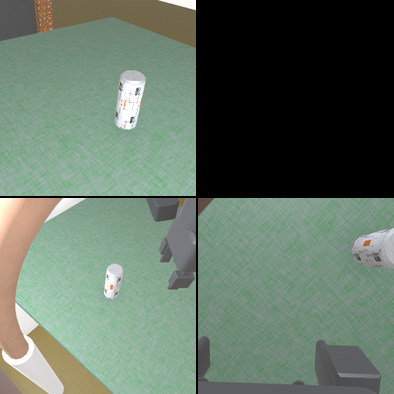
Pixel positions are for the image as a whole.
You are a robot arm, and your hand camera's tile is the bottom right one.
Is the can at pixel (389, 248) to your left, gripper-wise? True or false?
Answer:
false
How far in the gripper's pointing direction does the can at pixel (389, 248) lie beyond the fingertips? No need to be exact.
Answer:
17 cm
